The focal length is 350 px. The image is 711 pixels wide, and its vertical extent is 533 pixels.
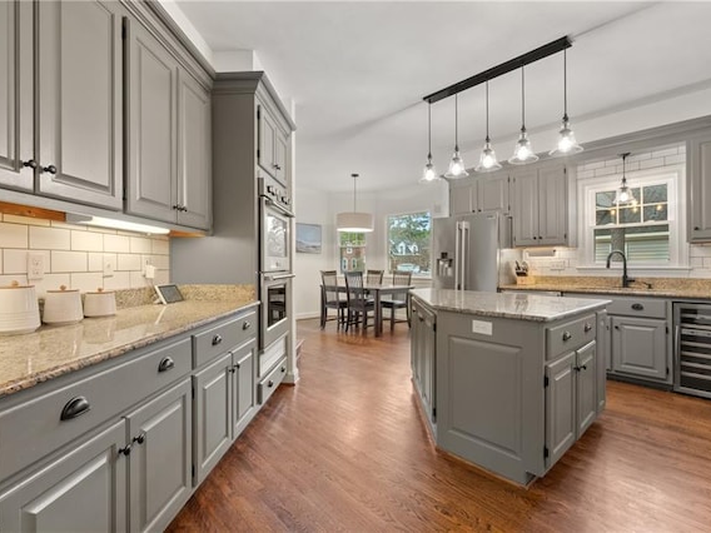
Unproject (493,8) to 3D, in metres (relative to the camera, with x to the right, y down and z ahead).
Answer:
(0.85, -1.60, 2.14)

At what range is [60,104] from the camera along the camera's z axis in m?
1.28

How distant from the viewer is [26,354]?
1014 millimetres

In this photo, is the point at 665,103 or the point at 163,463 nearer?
the point at 163,463

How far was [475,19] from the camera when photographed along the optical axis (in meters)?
2.23

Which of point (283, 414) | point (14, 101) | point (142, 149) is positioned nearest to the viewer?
point (14, 101)

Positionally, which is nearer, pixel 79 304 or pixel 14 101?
pixel 14 101

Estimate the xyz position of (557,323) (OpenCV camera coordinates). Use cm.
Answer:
(107, 30, 183)

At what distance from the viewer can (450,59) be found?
8.75 feet

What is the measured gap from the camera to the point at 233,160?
2429mm

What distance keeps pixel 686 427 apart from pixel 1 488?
3.56m

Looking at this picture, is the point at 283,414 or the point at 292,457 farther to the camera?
the point at 283,414

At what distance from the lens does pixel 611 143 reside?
3556mm

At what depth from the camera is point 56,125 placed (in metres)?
1.27

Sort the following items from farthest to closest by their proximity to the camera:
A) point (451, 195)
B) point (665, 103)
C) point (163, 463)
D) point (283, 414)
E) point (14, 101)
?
point (451, 195)
point (665, 103)
point (283, 414)
point (163, 463)
point (14, 101)

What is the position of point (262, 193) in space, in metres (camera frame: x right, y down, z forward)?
(-0.66, -0.52, 2.46)

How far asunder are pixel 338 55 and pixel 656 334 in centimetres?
361

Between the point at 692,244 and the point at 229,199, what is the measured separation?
4.28m

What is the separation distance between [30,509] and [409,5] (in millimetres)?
2768

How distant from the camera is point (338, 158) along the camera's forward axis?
5242mm

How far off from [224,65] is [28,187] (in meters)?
1.91

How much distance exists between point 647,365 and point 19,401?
4181mm

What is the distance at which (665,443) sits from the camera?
2.19m
